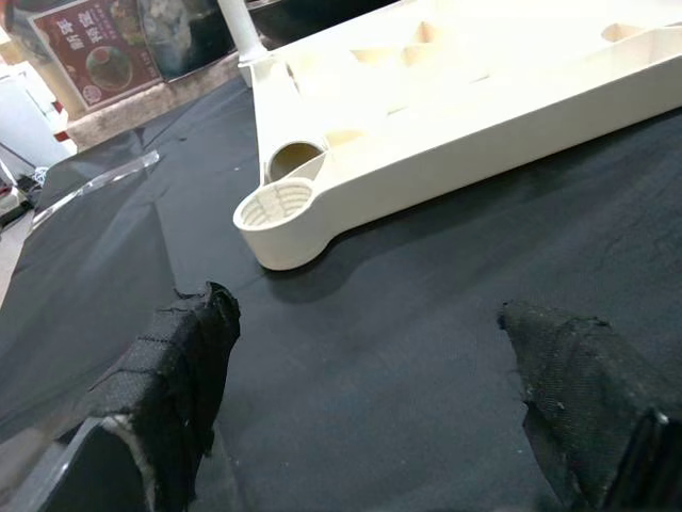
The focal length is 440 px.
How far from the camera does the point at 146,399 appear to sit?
0.064m

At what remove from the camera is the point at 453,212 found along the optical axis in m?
0.255

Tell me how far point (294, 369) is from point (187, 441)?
0.131 metres

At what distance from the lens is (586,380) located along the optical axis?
0.071 m

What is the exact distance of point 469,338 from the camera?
0.185 metres

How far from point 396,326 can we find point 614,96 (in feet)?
0.610

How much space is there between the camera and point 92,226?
421mm

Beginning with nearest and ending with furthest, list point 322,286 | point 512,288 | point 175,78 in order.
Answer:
point 512,288 → point 322,286 → point 175,78

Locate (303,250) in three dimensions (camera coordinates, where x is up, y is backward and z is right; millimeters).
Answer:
(3, -260, -25)

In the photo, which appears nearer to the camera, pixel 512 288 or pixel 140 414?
pixel 140 414

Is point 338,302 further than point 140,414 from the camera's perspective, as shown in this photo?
Yes

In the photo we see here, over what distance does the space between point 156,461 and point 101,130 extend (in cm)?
100.4

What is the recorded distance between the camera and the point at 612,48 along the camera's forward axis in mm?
285

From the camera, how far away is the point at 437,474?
14.9 cm

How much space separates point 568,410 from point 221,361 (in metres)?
0.067

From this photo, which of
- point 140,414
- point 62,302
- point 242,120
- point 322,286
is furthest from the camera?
point 242,120

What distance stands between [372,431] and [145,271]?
22.6cm

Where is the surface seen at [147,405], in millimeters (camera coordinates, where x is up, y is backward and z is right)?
(-22, -64, -29)

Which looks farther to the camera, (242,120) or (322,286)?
(242,120)

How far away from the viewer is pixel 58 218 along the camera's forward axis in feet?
1.542

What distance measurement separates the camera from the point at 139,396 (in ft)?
0.207

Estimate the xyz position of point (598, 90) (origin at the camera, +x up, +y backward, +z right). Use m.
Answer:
(0.093, -0.246, 0.142)

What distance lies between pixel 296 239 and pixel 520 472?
16.3cm
